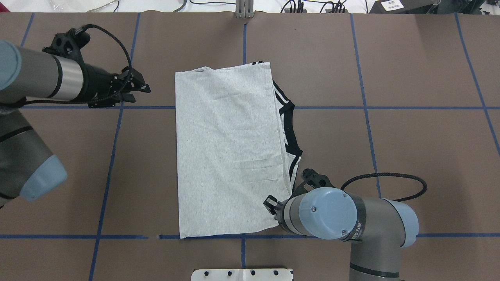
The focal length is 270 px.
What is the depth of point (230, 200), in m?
0.779
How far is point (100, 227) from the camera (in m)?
0.762
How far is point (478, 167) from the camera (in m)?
0.836
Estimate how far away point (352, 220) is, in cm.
40.3
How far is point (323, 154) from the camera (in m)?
0.848
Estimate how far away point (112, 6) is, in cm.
118.7
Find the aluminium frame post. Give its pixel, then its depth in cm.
(243, 8), 99.3 cm
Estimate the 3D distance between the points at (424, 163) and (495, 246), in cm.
28.0
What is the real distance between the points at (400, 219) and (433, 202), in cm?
46.6
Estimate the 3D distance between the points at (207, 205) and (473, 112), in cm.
91.1
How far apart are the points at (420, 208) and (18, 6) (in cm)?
170.5
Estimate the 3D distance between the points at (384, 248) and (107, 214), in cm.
70.4
